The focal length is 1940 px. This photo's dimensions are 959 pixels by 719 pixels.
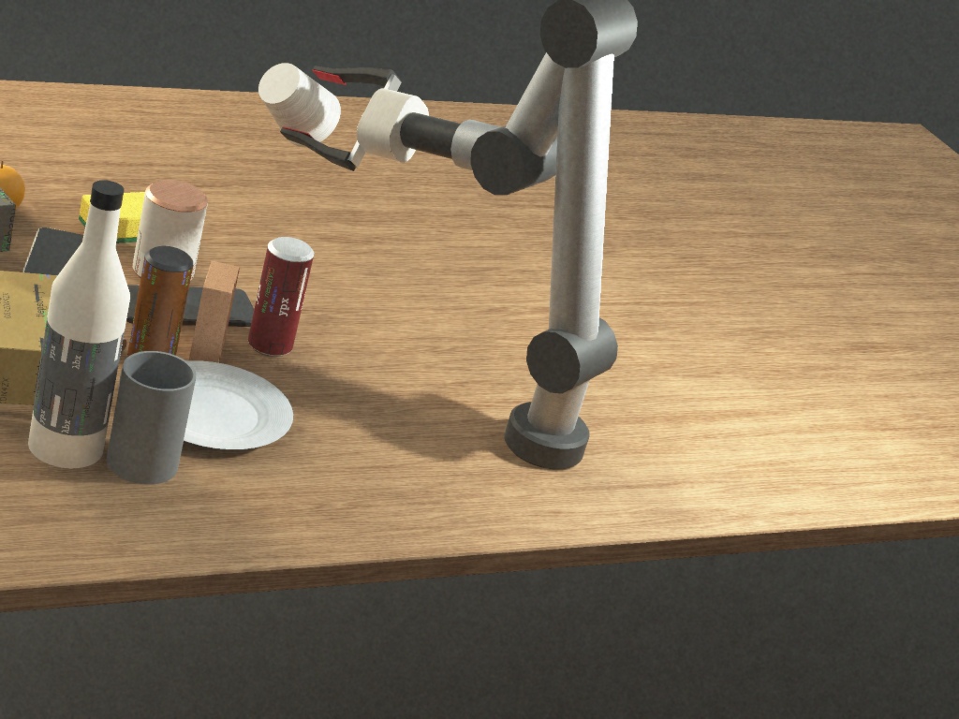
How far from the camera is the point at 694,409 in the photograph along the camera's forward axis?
237.3 cm

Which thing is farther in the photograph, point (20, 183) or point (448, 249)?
point (448, 249)

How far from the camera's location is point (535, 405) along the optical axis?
85.49 inches

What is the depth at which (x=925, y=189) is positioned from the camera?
10.483 feet

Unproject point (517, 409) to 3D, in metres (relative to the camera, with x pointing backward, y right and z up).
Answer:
(-2.201, 0.043, -0.057)

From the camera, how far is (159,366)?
197.6 centimetres

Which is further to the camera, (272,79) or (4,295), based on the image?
(272,79)

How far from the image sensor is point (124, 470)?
6.429 feet

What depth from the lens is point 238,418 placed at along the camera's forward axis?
2102 mm

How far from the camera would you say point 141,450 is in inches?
76.53

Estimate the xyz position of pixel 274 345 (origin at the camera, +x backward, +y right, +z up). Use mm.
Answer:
(-2226, -235, 16)

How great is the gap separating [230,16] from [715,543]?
3441mm

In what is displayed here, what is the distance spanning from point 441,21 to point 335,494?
3.764 meters

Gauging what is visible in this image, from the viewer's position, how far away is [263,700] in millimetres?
2928

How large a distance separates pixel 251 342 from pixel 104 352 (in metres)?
0.354

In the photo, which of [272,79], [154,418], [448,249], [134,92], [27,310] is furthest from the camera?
[134,92]

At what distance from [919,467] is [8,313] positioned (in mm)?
1107

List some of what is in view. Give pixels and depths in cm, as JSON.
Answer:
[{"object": "can", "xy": [161, 300], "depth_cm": 210.2}, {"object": "cup", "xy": [299, 102], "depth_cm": 225.1}]
